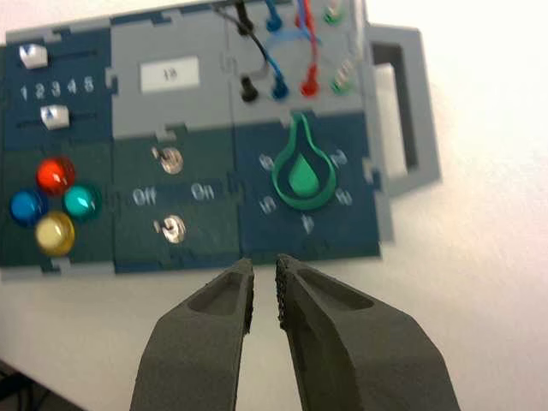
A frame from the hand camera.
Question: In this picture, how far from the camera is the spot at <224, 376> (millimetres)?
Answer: 68

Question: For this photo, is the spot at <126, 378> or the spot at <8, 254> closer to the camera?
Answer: spot at <8, 254>

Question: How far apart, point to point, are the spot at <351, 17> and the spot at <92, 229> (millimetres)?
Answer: 263

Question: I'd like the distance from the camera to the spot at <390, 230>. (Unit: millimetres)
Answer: 265

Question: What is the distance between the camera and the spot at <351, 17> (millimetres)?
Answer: 288

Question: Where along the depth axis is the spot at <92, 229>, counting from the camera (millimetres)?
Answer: 277

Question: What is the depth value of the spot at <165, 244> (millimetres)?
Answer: 272

